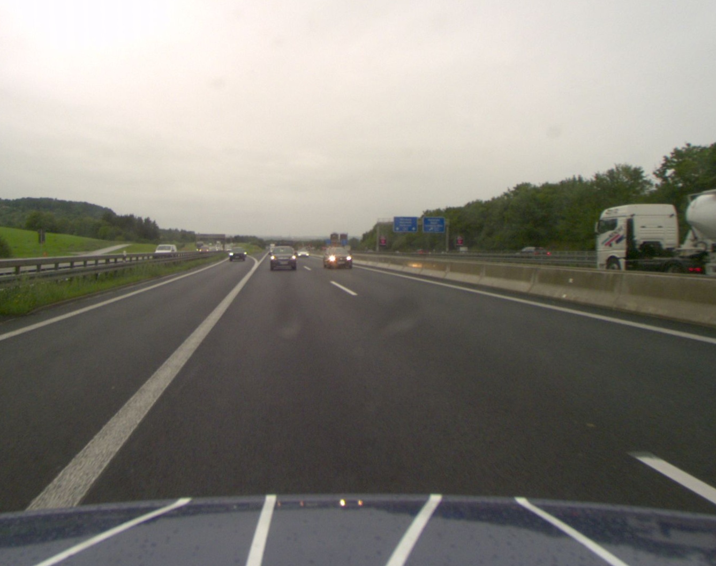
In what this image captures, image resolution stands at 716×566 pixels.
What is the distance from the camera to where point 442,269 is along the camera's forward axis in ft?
75.3

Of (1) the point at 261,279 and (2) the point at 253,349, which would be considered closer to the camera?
(2) the point at 253,349

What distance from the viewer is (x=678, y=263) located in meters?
23.1

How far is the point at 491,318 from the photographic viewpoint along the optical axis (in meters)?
11.5

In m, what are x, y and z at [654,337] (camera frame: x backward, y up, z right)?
(-9.45, -0.87, 4.85)

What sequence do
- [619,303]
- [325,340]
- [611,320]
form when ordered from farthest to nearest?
[619,303] > [611,320] > [325,340]

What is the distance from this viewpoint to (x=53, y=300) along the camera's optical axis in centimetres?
1314

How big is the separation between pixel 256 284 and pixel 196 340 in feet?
40.9

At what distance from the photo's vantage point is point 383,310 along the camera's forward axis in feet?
41.6

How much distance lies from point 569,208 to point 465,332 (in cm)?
7715

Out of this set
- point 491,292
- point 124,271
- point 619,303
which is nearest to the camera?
point 619,303

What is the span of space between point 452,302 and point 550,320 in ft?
10.8

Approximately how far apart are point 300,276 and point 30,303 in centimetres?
1613

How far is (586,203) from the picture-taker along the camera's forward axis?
8096 cm

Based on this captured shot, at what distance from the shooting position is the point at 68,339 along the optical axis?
848 centimetres

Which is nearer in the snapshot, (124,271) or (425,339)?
(425,339)

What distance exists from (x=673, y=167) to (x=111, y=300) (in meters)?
72.5

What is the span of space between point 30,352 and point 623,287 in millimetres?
11952

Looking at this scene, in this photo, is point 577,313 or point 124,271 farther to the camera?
point 124,271

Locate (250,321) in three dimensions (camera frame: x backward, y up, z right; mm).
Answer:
(-10765, -860, -2520)

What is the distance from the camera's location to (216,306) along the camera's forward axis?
44.1 ft

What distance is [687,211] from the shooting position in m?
23.6

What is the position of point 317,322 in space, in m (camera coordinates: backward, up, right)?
(-10.70, -0.84, -0.99)
